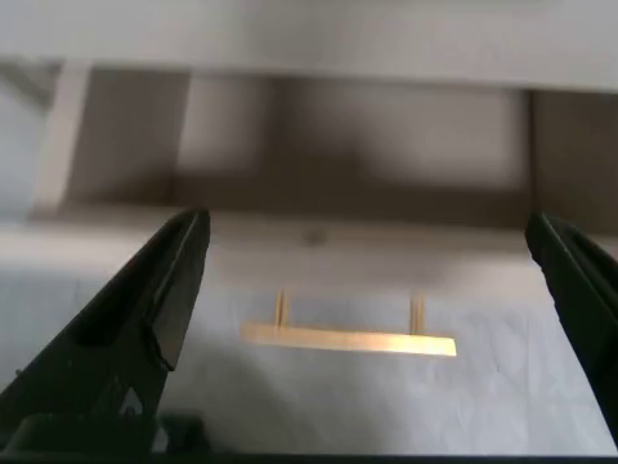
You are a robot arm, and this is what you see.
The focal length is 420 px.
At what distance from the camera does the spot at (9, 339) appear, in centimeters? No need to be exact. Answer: 77cm.
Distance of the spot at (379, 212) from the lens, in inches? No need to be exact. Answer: I'd estimate 16in.
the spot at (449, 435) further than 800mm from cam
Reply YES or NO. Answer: NO
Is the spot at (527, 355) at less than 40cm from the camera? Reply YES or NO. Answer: NO
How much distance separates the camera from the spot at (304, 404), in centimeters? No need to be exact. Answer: Roughly 68cm from the viewpoint.
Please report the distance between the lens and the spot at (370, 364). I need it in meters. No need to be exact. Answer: It's 0.67m away.
